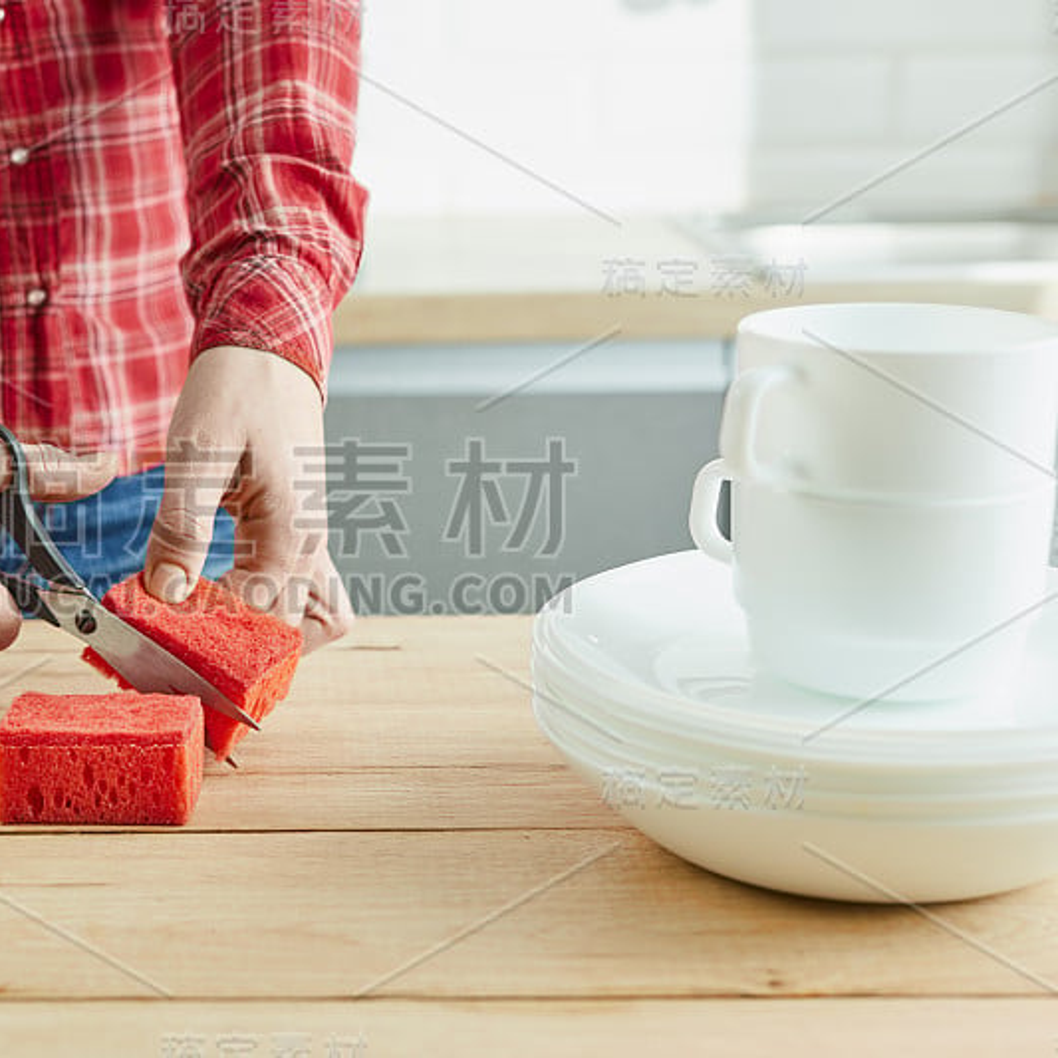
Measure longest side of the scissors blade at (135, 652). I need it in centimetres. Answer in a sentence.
The maximum extent of the scissors blade at (135, 652) is roughly 9.7 centimetres.

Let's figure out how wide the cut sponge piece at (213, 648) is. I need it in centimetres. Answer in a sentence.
The true width of the cut sponge piece at (213, 648) is 5.5 centimetres.

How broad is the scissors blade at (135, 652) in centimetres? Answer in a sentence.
The estimated width of the scissors blade at (135, 652) is 1.7 centimetres.

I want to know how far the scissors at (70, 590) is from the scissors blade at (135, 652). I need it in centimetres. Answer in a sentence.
The distance separating the scissors at (70, 590) and the scissors blade at (135, 652) is roughly 3.4 centimetres.

